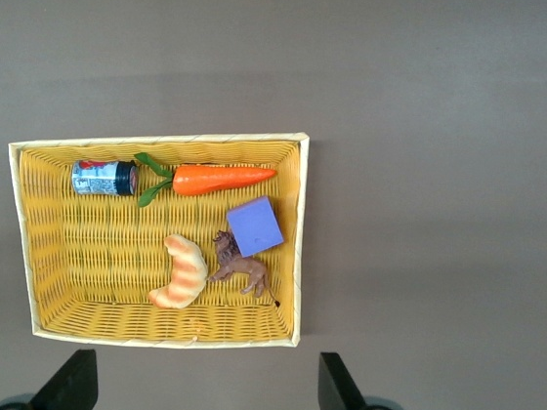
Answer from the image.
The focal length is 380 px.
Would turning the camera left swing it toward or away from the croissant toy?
toward
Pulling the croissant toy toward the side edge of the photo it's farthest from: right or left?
right
